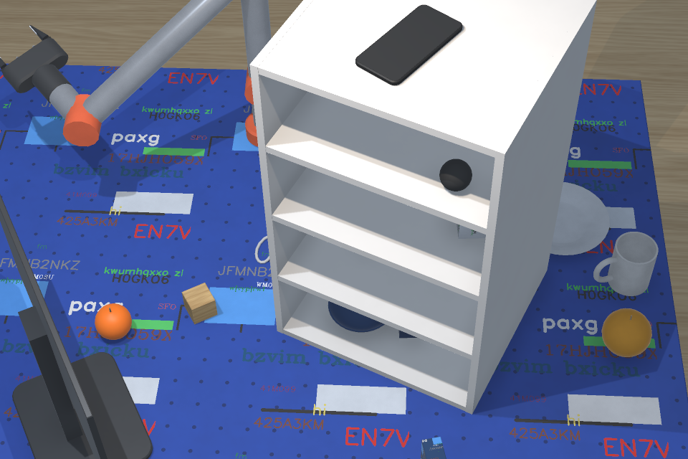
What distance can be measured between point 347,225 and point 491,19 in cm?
36.5

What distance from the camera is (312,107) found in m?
1.679

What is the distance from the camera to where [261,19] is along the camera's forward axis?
202.9cm

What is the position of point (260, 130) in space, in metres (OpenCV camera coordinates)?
(-0.113, -0.134, 1.612)

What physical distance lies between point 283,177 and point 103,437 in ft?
1.637

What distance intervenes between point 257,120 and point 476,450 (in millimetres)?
624

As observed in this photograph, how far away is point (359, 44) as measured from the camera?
154.7cm

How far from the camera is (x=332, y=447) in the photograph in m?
1.836

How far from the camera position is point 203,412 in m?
1.880

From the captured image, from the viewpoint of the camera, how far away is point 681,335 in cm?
286.1

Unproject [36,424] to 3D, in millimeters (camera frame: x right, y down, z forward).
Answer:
(-479, 304, 1858)

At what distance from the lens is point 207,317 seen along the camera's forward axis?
6.533 ft

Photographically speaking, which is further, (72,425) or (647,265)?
(647,265)

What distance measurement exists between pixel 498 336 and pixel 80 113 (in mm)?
775

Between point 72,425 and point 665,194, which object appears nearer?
point 72,425

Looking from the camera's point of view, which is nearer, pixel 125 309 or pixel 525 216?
pixel 525 216

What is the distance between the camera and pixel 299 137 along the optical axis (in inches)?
64.68
